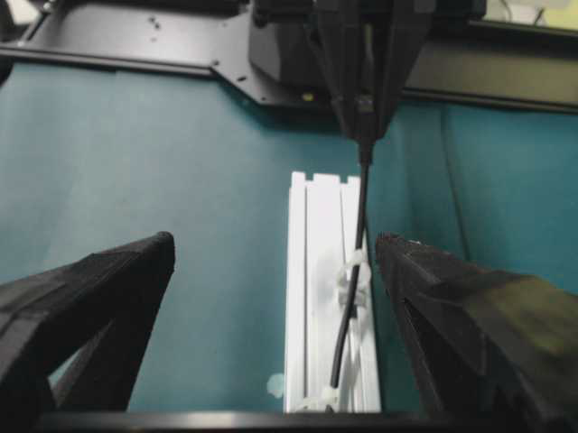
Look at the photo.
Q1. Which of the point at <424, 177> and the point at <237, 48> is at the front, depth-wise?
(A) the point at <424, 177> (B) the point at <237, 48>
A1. A

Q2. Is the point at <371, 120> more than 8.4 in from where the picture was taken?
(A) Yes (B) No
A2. A

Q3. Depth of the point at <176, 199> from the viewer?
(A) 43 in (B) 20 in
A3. B

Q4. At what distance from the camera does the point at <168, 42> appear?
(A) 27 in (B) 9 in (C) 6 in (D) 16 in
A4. A

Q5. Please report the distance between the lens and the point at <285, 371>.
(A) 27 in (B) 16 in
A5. B

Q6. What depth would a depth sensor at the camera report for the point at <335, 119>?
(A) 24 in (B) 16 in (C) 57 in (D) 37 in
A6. A

